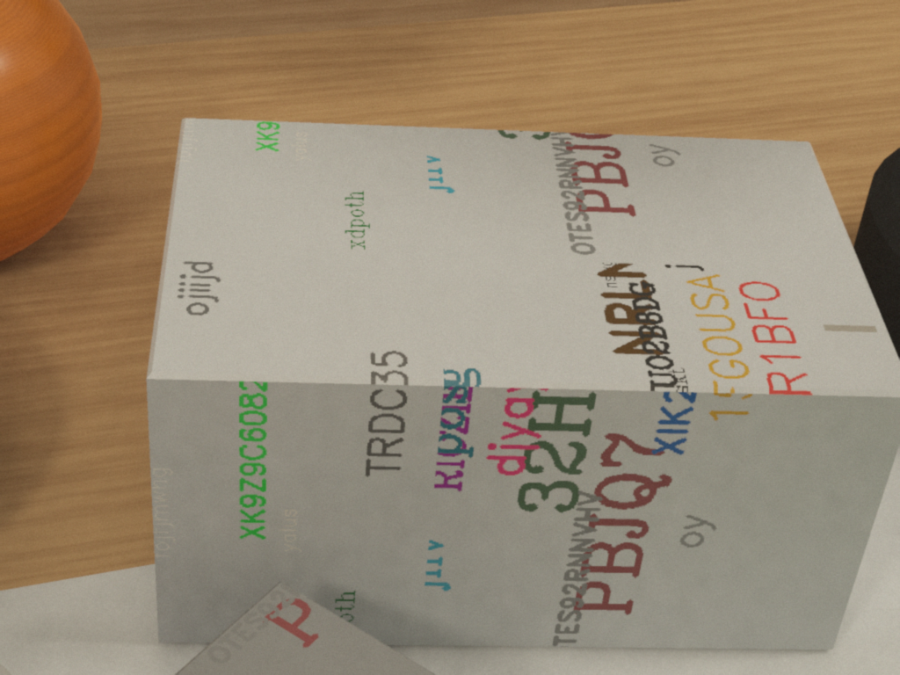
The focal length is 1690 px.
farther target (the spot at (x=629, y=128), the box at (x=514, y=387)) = spot at (x=629, y=128)
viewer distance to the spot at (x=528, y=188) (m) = 0.320
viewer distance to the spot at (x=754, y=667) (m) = 0.315
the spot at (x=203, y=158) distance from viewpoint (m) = 0.319
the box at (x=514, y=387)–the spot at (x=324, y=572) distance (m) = 0.053
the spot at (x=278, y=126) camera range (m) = 0.330
